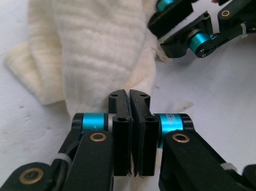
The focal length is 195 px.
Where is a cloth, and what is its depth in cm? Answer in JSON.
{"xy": [98, 39], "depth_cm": 12.3}
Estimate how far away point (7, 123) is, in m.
0.127
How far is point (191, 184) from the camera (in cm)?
5.2
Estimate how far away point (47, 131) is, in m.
0.128
